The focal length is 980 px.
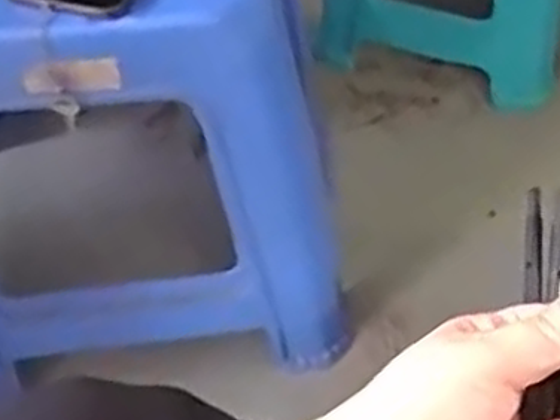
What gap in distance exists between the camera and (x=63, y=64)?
626 millimetres

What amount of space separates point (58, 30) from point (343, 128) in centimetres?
52.1

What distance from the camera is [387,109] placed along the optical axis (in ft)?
3.581

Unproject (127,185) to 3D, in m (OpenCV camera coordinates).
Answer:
(-0.161, -0.028, 1.096)

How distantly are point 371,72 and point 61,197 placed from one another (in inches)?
14.46

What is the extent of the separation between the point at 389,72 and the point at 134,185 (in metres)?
0.316

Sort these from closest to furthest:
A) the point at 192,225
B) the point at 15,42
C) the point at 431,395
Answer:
the point at 431,395 < the point at 15,42 < the point at 192,225

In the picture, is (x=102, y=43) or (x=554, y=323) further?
(x=102, y=43)

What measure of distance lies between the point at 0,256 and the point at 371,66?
17.82 inches

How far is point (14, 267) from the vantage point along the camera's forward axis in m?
1.082

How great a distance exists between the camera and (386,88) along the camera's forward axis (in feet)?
3.672

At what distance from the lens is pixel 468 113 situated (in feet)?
3.613

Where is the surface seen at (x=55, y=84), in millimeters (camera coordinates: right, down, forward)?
(-138, -80, 637)

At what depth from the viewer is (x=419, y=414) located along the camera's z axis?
349 mm

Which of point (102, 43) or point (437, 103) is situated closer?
point (102, 43)

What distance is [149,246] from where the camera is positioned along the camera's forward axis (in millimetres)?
1091

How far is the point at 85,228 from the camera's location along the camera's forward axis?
108.8cm

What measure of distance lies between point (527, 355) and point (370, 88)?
0.797 m

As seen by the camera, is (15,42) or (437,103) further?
(437,103)

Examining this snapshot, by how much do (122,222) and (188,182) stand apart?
3.13 inches

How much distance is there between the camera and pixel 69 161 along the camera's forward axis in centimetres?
110.6

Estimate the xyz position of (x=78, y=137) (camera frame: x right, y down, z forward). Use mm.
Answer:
(-216, -81, 1112)

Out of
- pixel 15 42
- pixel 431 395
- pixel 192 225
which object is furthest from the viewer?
pixel 192 225
